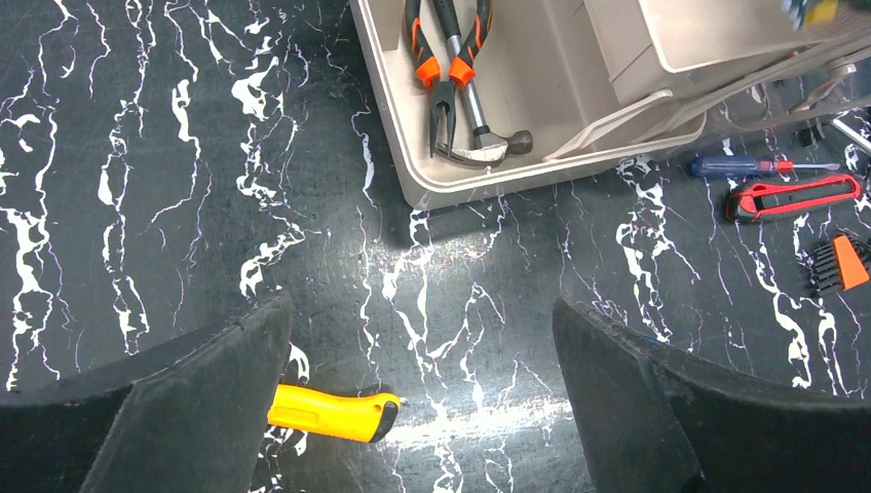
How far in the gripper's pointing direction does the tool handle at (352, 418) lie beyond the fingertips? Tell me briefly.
Still 2.7 centimetres.
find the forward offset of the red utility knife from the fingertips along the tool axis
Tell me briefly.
Roughly 21.6 centimetres.
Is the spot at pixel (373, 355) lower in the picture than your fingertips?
Yes.
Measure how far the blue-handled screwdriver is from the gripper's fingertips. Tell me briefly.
About 39.9 centimetres straight-line.
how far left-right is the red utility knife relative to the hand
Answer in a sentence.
It's 31.4 centimetres right.
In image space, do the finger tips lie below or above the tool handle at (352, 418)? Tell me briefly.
In the photo, the finger tips are above the tool handle at (352, 418).
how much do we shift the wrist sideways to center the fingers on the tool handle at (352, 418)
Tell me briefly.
Roughly 5.0 centimetres left.
